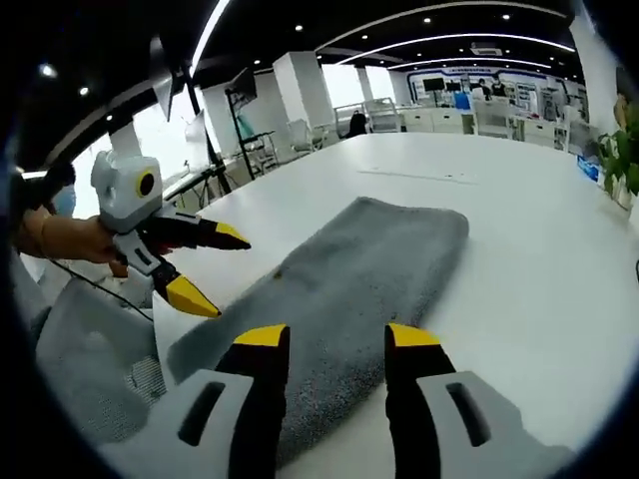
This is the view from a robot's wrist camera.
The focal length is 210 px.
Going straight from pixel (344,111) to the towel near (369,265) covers 326 cm.
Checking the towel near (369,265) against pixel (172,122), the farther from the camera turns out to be pixel (172,122).
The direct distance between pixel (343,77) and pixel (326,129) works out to 286 cm.
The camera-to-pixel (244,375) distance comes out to 6 cm.
